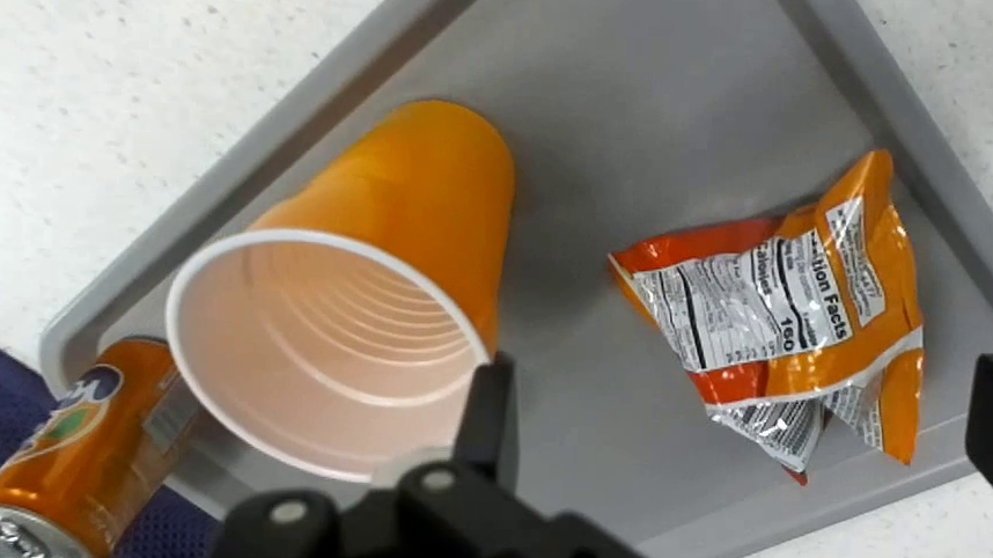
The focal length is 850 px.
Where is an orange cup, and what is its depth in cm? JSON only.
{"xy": [332, 305], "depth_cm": 28.4}
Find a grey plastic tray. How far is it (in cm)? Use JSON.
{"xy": [637, 19], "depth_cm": 28.3}
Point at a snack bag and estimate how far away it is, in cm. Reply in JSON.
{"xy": [775, 296], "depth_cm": 31.6}
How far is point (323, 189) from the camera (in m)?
0.245
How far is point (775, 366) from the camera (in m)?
0.322
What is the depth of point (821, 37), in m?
0.276
